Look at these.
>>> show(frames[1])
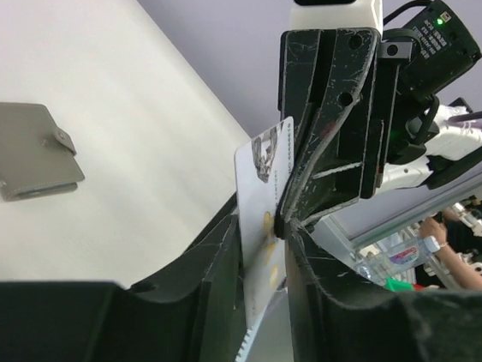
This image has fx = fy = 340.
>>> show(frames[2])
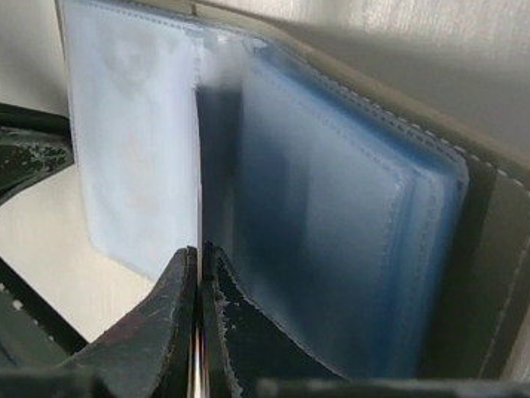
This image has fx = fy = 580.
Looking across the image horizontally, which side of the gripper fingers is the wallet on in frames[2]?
right
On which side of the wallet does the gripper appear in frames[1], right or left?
right
